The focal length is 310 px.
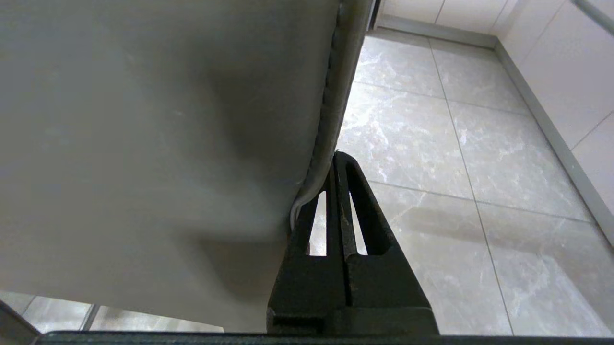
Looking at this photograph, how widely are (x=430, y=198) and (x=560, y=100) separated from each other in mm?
762

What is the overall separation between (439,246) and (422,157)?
1.265 ft

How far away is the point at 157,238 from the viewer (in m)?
0.136

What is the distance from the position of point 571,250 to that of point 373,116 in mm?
832

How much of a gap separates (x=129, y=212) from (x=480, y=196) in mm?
1197

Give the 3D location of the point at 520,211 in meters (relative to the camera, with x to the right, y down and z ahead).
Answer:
(0.747, 0.132, 1.084)

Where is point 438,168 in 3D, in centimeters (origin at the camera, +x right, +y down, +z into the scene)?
(49.0, -2.0, 117.1)

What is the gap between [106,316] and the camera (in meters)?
0.664

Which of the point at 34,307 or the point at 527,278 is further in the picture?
the point at 527,278

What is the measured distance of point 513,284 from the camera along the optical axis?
34.96 inches

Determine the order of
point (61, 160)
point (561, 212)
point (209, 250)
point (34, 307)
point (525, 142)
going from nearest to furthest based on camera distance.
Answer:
point (61, 160) < point (209, 250) < point (34, 307) < point (561, 212) < point (525, 142)

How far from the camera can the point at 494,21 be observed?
5.756 feet

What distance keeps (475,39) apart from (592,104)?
923 mm

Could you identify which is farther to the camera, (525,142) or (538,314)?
(525,142)

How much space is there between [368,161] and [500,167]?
0.545 meters

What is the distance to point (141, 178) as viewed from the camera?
11.2cm

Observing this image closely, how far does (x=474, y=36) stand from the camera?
1838 millimetres

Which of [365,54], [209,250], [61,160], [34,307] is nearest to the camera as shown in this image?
[61,160]

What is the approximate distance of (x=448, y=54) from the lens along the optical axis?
1800 millimetres

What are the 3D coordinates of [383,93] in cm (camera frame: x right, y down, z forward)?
(35.0, -37.9, 146.2)

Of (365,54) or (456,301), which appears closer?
(456,301)

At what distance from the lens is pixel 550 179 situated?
3.974ft

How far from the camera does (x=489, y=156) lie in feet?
4.125
